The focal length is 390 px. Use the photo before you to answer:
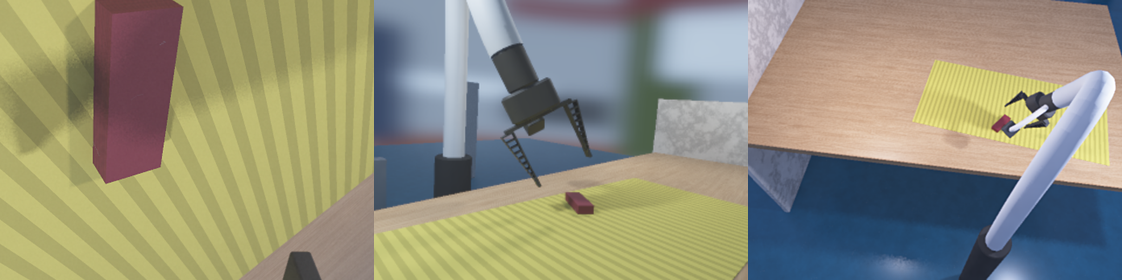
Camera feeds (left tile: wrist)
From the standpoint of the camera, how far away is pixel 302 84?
0.727 feet

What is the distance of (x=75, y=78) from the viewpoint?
138mm

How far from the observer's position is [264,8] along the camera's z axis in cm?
17.1

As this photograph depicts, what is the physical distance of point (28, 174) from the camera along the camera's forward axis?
0.499 ft

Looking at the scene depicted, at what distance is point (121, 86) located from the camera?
0.440 ft

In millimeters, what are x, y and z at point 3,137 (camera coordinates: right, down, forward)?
(-66, -1, 136)

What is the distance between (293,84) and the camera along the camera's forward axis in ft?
0.710

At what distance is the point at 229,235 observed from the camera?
28.1cm

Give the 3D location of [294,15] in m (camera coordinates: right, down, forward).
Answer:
(0.050, -0.058, 0.184)

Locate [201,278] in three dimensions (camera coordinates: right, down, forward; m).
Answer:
(0.010, 0.101, 0.298)

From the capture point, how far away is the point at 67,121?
0.148 m

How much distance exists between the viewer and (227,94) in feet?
0.626
